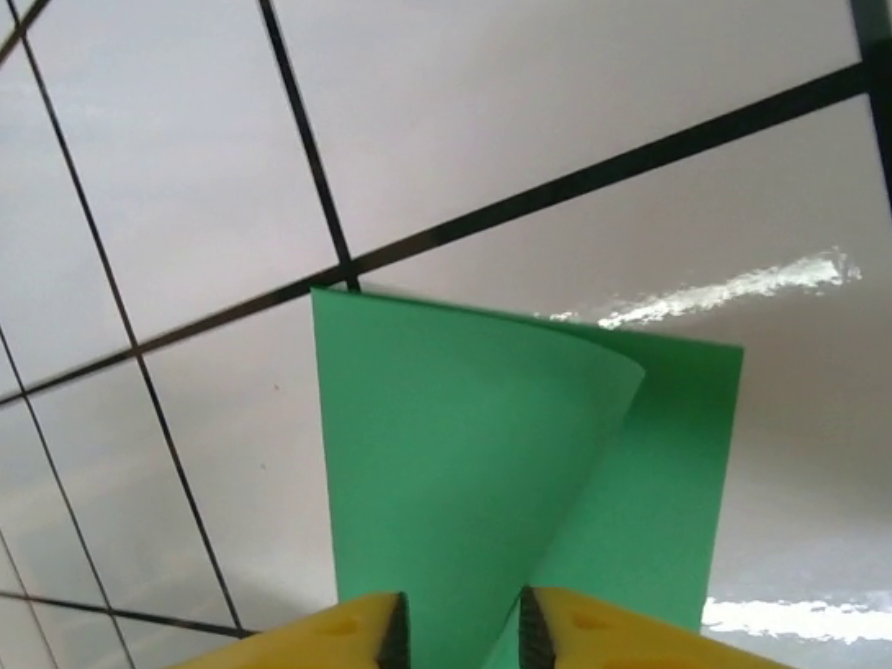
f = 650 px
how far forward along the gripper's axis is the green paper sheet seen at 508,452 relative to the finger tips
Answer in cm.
About 4.1 cm.
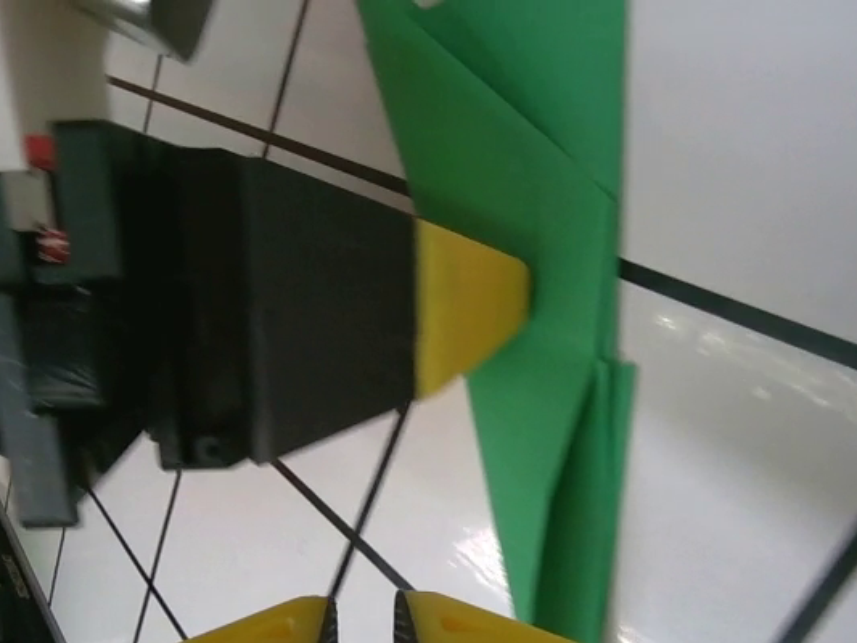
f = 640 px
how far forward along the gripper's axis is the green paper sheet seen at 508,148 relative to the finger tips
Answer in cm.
About 9.6 cm.
